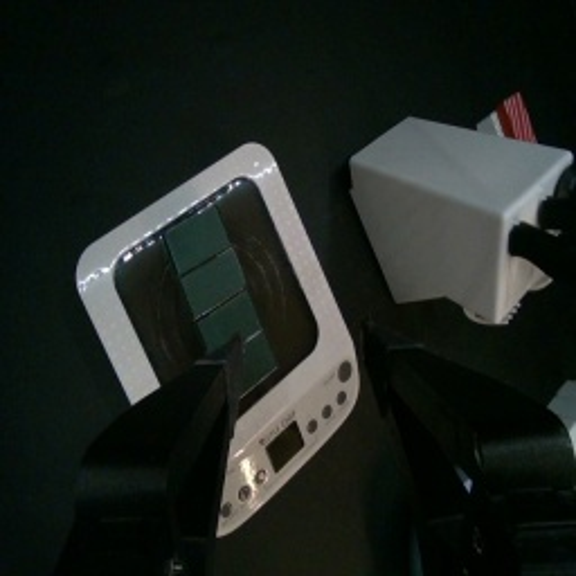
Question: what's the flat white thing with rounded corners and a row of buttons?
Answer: It looks like a toy induction cooktop or similar appliance with a dark top panel.

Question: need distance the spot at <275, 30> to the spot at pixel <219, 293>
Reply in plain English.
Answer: Straight line: 18.4 cm.

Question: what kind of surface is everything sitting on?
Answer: Everything is on a plain, dark, almost black surface.

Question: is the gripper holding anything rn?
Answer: no, nothing between the jaws

